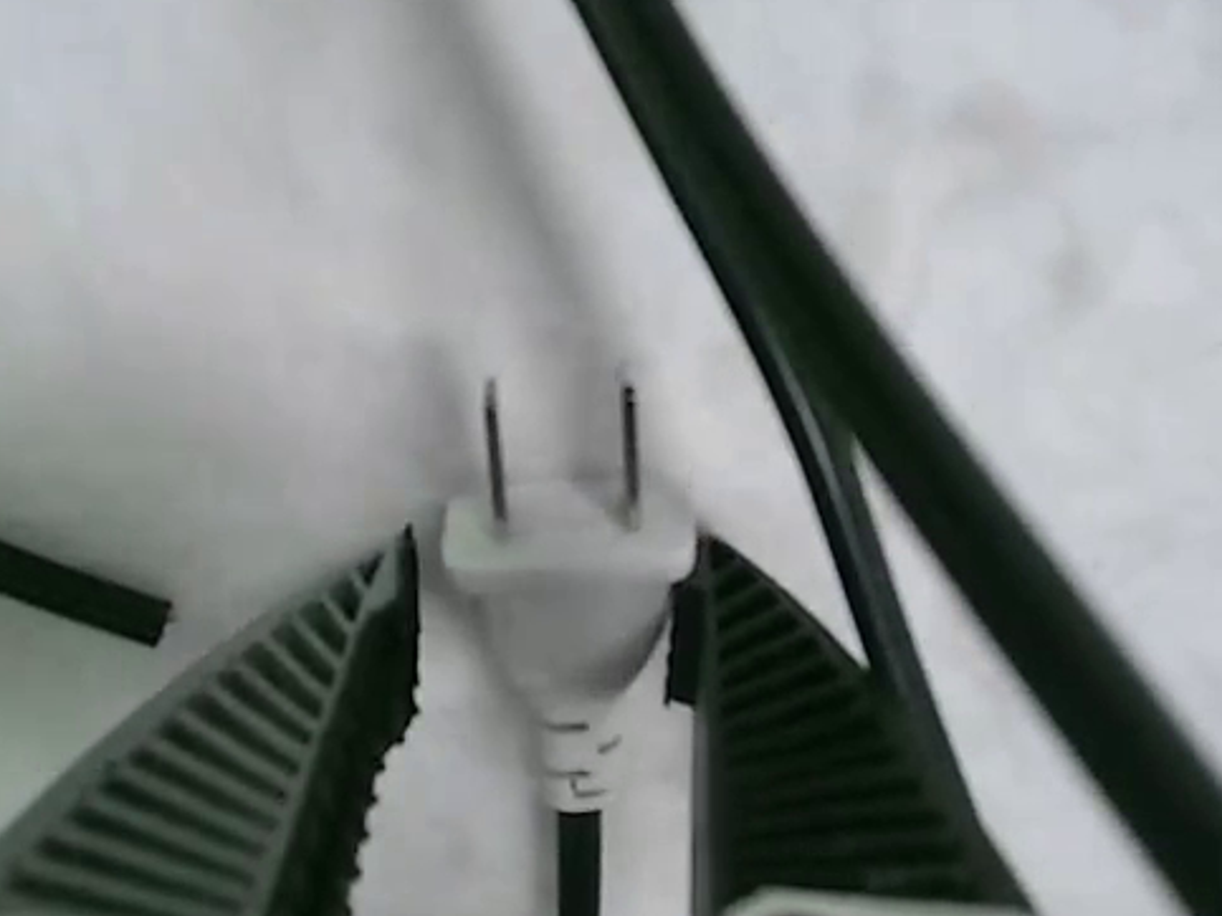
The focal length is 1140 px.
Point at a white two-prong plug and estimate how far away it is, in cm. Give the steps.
Position in the image: (567, 563)
Endpoints: (487, 622), (693, 532)
Span in the image = sqrt((693 - 487)**2 + (622 - 532)**2) = 225 px
Physical span ~ 2.3 cm
Depth = focal length * physical span / span in the image = 1140 * 2.3 / 225 = 11.7 cm
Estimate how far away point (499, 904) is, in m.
0.15
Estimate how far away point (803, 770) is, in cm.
9.1
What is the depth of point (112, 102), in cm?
11.0
